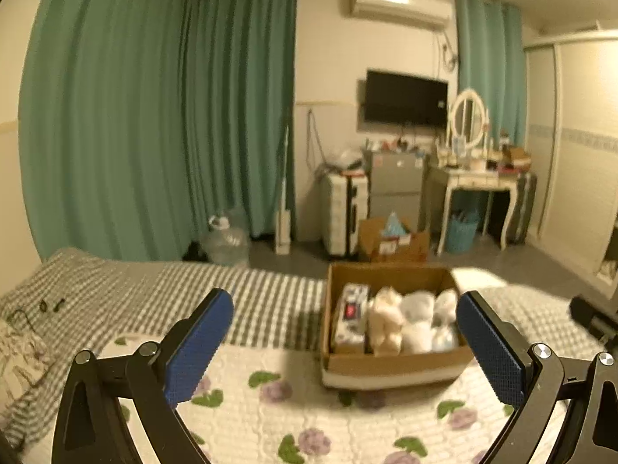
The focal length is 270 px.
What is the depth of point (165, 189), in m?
1.534
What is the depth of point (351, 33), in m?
1.815
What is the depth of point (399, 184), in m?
1.871
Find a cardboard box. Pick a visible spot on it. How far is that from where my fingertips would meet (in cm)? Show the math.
Where the fingertips would meet: at (341, 285), depth ≈ 13.1 cm
Cardboard box: at (375, 248), depth ≈ 162.1 cm
Ahead = object depth - fingertip depth = 162.1 - 13.1 = 149.0 cm
Right of the fingertips ≈ 20.0 cm
Down from the fingertips ≈ 16.4 cm
Total distance = √(ahead² + right² + down²) = √(149.0² + 20.0² + 16.4²) = 151.2 cm
